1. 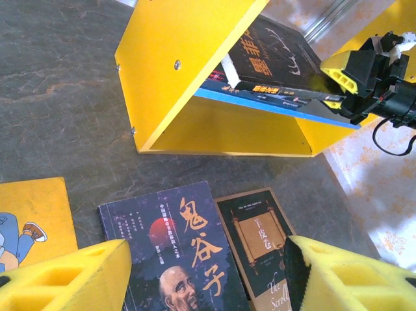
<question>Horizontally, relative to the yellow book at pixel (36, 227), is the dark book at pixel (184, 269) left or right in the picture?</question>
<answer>Right</answer>
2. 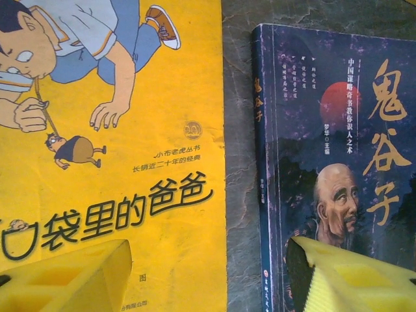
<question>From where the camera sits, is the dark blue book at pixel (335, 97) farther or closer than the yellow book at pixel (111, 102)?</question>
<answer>Farther</answer>
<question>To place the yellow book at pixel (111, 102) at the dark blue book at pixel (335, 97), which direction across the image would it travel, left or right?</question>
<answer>Right</answer>
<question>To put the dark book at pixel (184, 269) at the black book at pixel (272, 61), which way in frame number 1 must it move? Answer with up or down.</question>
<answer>Up</answer>
